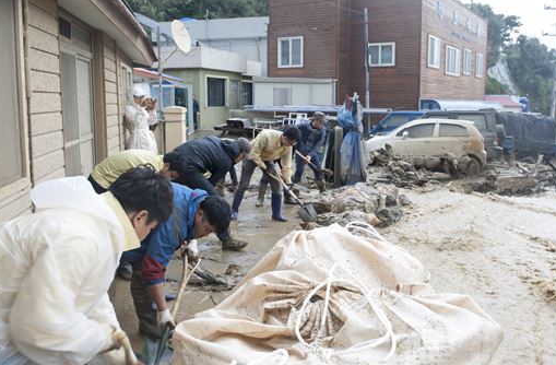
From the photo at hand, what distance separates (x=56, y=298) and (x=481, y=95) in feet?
106

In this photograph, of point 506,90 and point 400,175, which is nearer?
point 400,175

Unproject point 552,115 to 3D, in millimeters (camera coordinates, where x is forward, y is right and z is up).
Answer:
(29838, 16003, 3918)

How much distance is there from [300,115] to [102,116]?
1391 cm

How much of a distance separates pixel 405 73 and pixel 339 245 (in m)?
20.1

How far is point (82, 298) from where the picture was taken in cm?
177

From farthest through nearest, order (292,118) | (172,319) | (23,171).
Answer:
1. (292,118)
2. (23,171)
3. (172,319)

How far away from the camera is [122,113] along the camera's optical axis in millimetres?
8062

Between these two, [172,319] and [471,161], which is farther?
[471,161]

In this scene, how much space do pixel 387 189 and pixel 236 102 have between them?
18501mm

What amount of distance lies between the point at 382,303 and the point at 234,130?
17916 mm

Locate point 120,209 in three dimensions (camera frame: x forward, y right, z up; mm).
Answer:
(2006, -601, -102)

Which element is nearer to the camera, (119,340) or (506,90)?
(119,340)

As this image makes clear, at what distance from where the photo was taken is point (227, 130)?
65.9ft

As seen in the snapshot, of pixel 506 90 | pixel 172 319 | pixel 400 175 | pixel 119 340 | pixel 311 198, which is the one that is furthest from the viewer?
pixel 506 90

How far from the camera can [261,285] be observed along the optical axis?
2567 mm

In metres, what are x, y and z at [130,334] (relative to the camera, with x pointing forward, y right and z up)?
(3.77, -1.05, -1.08)

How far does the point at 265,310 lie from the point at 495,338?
3.33 feet

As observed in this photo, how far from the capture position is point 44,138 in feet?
13.7

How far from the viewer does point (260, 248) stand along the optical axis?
6160 mm

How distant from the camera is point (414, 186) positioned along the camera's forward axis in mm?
10560

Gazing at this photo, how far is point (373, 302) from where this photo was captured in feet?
7.54

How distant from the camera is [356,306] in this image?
2.34 meters
